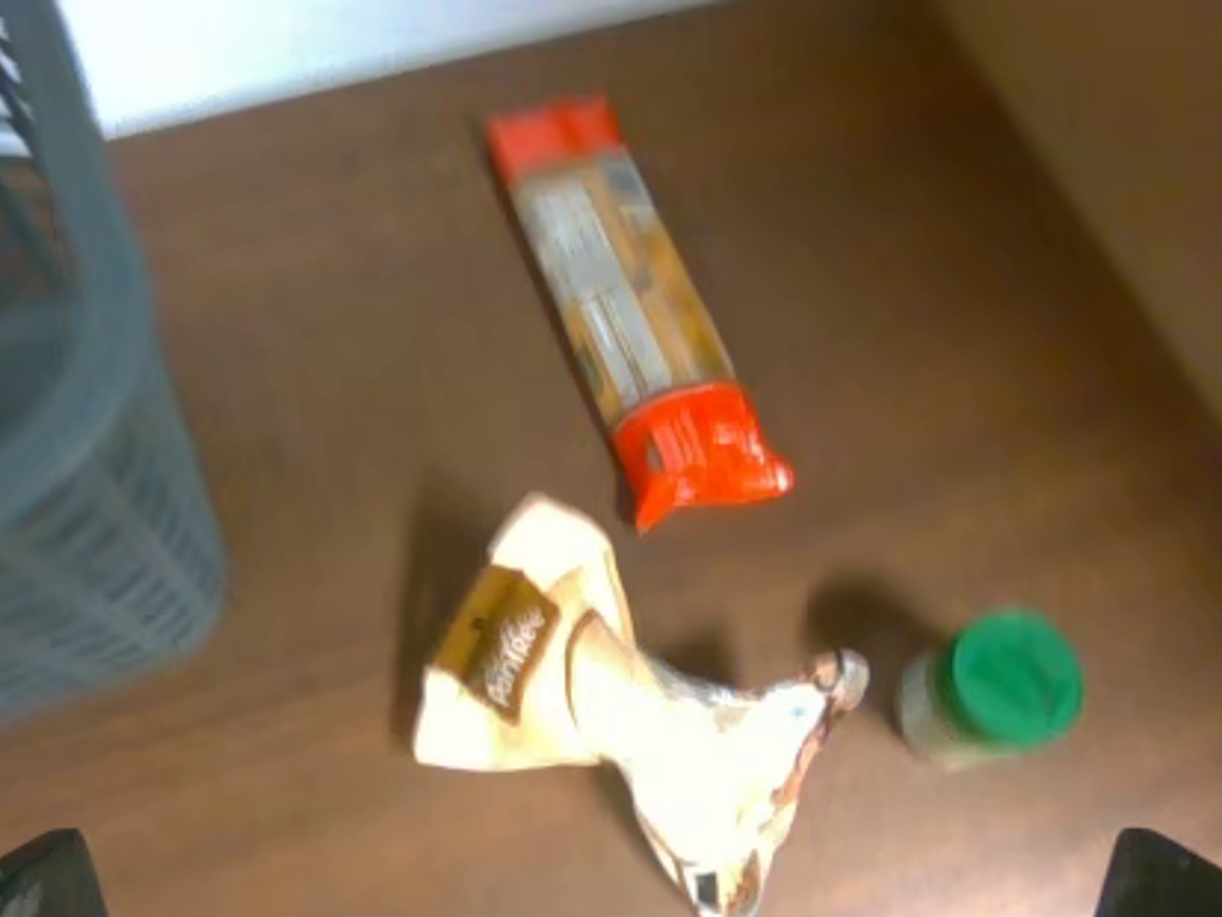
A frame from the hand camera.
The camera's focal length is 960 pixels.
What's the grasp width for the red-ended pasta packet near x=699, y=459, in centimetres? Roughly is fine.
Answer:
8 centimetres
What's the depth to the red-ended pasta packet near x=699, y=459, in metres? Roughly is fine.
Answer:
0.54 metres
